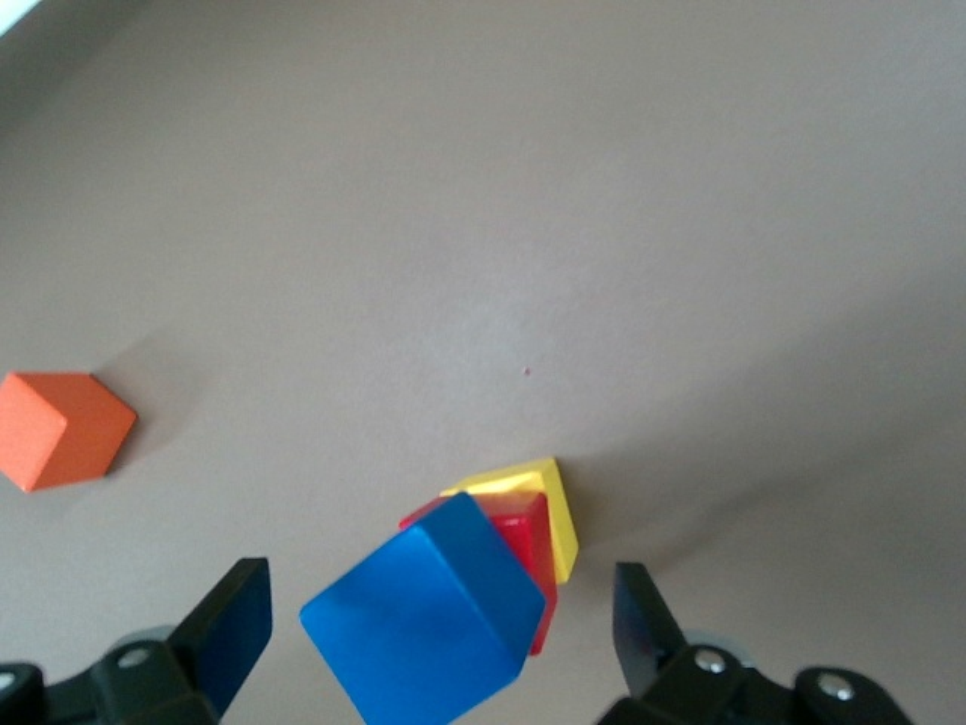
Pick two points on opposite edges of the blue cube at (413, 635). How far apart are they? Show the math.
Real size ≈ 6.3 cm
Edge pixels: (343, 685), (520, 562)
Size in the image = sqrt((520 - 343)^2 + (685 - 562)^2) = 216 px
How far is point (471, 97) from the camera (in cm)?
32.0
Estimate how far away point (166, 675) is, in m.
0.10
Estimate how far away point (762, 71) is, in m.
0.28
